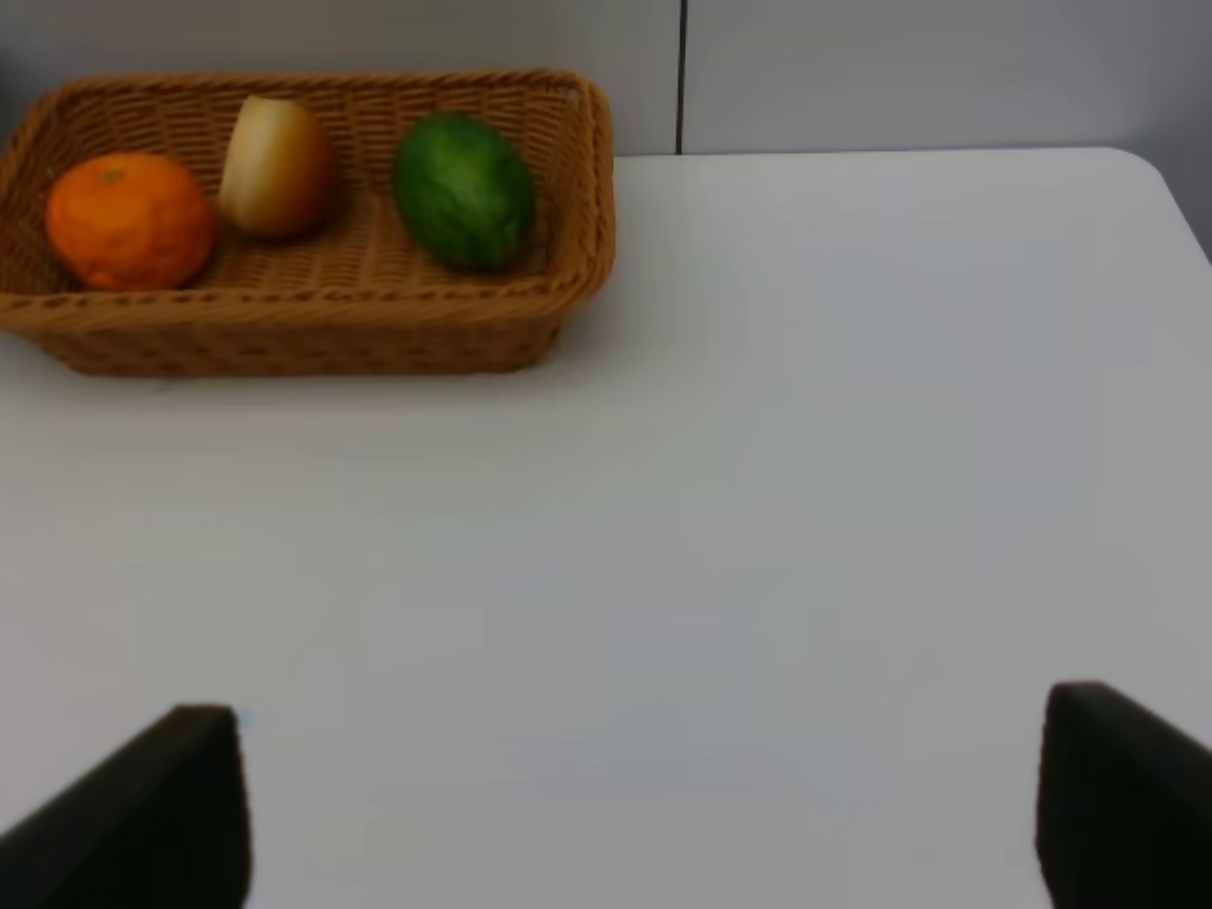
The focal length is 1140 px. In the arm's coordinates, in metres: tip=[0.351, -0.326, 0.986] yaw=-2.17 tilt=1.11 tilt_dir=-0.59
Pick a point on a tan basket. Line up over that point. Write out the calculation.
Tan basket: pixel (286, 332)
Spot straight below the gripper: below the image
Error right in the image ~ -0.149 m
Error up in the image ~ 0.323 m
Image right, in the arm's axes = (cos(yaw), sin(yaw)) = (cos(-2.17), sin(-2.17)) = (-0.564, -0.826)
Image up, in the arm's axes = (-sin(yaw), cos(yaw)) = (0.826, -0.564)
Move = error right * image right + error up * image up = -0.149 * (-0.564, -0.826) + 0.323 * (0.826, -0.564) = (0.351, -0.059) m
New position = tip + move = (0.351, -0.326) + (0.351, -0.059) = (0.702, -0.385) m
Distance to move = sqrt(0.351**2 + (-0.059)**2) = 0.356 m
Lined up before moving (within 0.02 m)? 0.356 >= 0.02, so no
